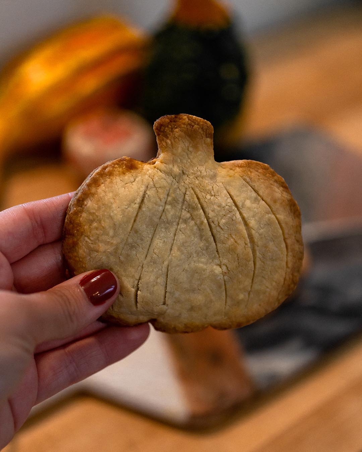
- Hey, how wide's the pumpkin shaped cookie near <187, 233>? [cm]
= 9.9
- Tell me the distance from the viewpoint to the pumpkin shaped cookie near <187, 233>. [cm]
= 32.6
